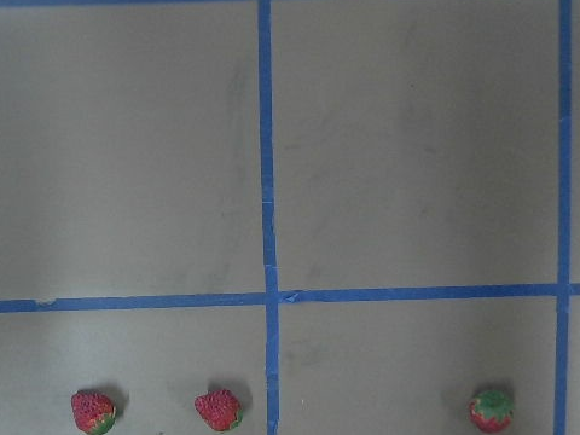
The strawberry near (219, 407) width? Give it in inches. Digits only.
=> 1.2
